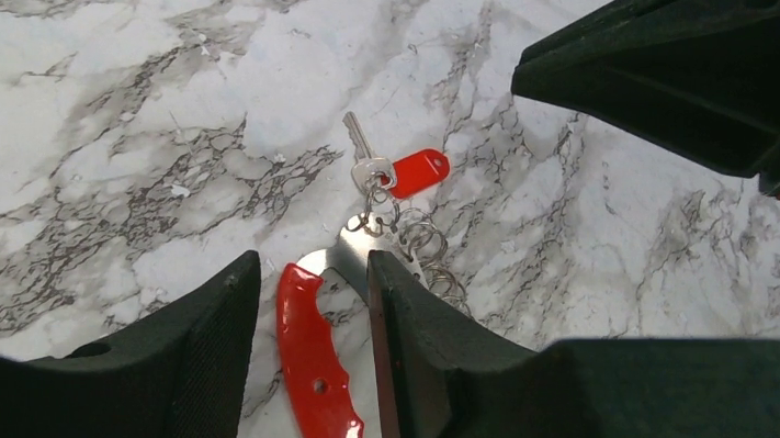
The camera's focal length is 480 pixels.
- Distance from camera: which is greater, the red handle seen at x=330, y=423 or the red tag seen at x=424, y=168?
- the red tag
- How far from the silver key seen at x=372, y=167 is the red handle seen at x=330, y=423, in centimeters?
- approx. 13.5 cm
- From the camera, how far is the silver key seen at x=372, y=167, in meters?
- approx. 0.273 m
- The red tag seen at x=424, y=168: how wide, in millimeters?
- approx. 22 mm
